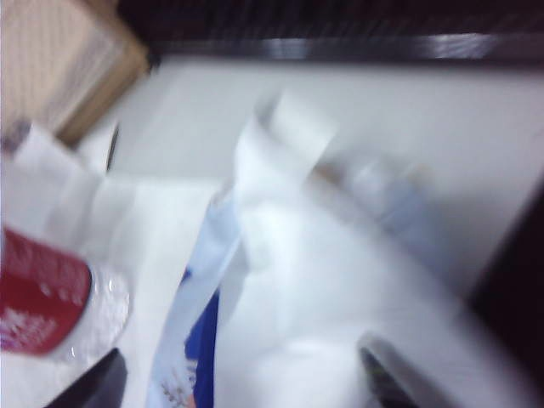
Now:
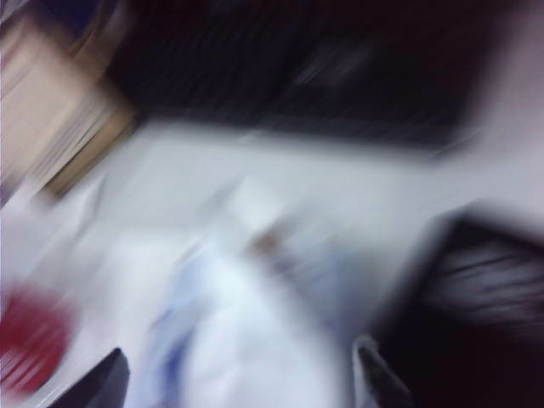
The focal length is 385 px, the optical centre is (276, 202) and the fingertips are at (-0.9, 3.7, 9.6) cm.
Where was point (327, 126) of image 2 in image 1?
[380, 46]
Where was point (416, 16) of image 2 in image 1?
out of view
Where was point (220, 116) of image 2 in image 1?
[245, 45]
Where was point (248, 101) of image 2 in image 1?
[279, 23]
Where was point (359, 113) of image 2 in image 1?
[423, 24]
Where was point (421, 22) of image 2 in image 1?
out of view
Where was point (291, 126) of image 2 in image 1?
[333, 49]
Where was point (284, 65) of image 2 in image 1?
out of view
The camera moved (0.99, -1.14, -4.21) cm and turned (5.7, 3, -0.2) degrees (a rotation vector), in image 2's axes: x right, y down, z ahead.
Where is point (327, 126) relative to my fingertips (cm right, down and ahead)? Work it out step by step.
Same point in image 1: (380, 46)
Lens distortion: small
Corrected for the turn = (380, 46) rotated by (-5.7, -3, 0.2) degrees = (356, 91)
Disparity in y = 91 - 126 = -35 px
Pixels from centre = 91 - 202 = -111 px
Depth = (focal length × move down - pixels from centre × move ahead) / disparity = (385 × (-1.14) - (-111) × (-4.21)) / (-35) = (-438.9 - 467.31) / (-35) = -906.21 / (-35) = 25.9 cm
Right of the camera = (x - centre x) × depth / focal length = (327 - 276) × 25.9 / 385 = 3.4 cm
Down from the camera = (y - centre y) × depth / focal length = (126 - 202) × 25.9 / 385 = -5.1 cm
From the fingertips = (right, down, depth) - fingertips = (3.4, -5.1, 25.9) - (-0.9, 3.7, 9.6) = (4.3, -8.8, 16.3) cm
Would closing now pinch that exact spot? no
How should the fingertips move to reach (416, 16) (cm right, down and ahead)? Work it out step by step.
Same point in image 1: out of view, so can't triangulate
Depth by eye ≈ 25.1 cm
Right of the camera ≈ 9.0 cm
Down from the camera ≈ -12.0 cm
From the fingertips = (right, down, depth) - fingertips = (9.0, -12.0, 25.1) - (-0.9, 3.7, 9.6) = (9.9, -15.7, 15.5) cm
Would closing now pinch that exact spot? no
